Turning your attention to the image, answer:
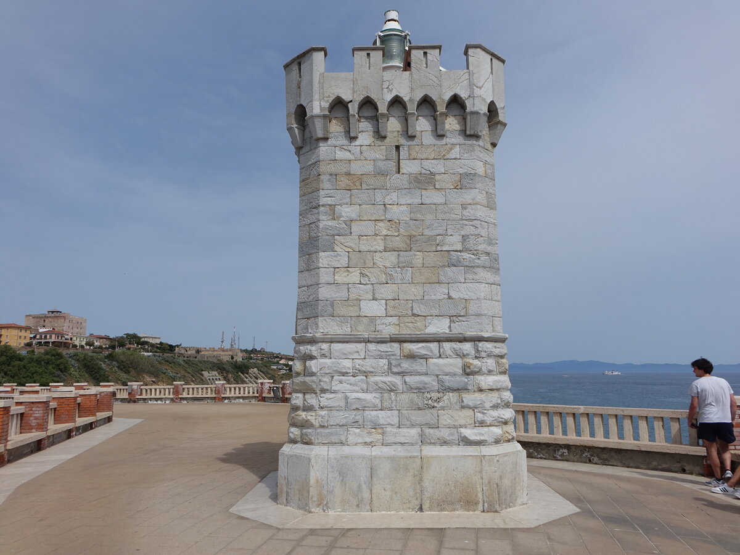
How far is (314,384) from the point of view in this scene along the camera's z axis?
623 cm

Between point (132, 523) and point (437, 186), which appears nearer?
point (132, 523)

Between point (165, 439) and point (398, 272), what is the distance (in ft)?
30.1

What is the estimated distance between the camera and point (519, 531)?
16.9 feet

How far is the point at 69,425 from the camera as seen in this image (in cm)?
1277

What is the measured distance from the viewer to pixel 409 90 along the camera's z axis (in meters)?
6.66

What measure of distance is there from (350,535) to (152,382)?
51297 millimetres

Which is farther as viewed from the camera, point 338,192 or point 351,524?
point 338,192

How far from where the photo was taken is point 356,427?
20.0 feet

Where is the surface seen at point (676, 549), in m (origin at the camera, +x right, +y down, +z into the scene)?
(2.74, 2.44, 4.61)

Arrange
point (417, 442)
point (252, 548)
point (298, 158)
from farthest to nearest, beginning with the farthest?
point (298, 158) > point (417, 442) > point (252, 548)

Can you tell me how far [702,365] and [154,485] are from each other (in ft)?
26.2

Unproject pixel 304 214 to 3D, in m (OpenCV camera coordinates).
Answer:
(-0.86, -0.82, 6.77)

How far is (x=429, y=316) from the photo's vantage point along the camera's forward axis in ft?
20.7

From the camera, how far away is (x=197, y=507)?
19.9 feet

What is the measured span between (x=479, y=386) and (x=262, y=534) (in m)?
2.90

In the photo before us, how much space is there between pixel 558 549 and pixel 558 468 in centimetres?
388

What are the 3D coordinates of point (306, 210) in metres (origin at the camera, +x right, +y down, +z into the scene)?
(-0.83, -0.88, 6.76)

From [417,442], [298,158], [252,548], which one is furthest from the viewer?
[298,158]

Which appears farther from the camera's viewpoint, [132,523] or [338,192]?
[338,192]

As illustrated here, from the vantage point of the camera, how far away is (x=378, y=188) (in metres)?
6.59

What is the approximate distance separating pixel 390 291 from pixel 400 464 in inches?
79.7

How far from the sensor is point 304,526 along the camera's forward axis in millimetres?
5371
